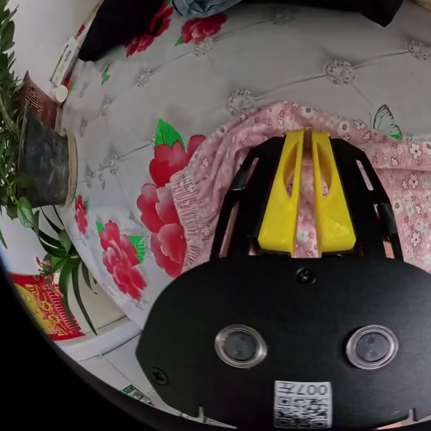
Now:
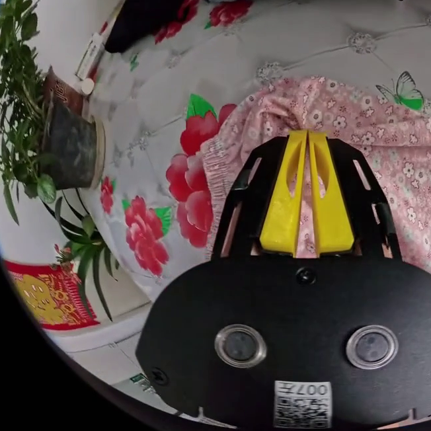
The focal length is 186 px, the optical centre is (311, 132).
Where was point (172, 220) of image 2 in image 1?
[146, 249]
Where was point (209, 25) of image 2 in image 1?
[180, 41]
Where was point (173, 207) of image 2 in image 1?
[146, 236]
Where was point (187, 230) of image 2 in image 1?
[162, 260]
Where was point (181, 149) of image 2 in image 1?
[151, 179]
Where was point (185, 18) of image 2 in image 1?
[157, 31]
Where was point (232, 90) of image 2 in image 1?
[201, 119]
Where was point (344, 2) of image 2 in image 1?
[322, 24]
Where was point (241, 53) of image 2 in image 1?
[211, 77]
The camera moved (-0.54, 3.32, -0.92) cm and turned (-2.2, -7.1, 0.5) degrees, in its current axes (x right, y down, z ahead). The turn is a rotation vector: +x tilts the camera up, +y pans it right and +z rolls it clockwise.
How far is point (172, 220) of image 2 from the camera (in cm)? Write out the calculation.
In image 1: (146, 249)
Lens distortion: too large to triangulate
Estimated depth ≈ 21.3 cm
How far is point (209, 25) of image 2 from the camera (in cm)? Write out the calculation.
In image 1: (180, 41)
Lens distortion: too large to triangulate
Estimated depth ≈ 27.3 cm
